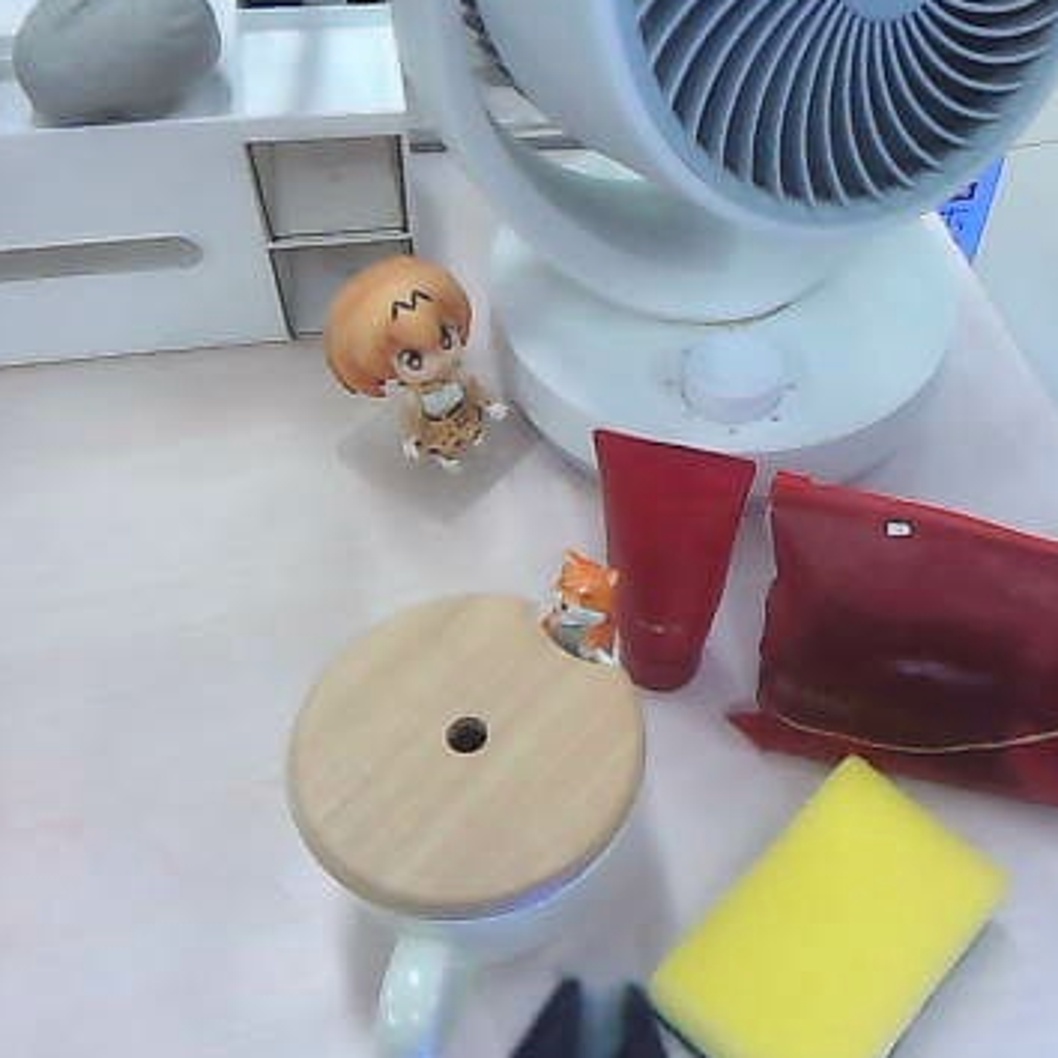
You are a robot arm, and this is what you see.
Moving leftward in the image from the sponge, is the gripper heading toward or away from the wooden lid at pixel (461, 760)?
Toward.
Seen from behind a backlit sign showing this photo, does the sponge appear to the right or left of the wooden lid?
Left.
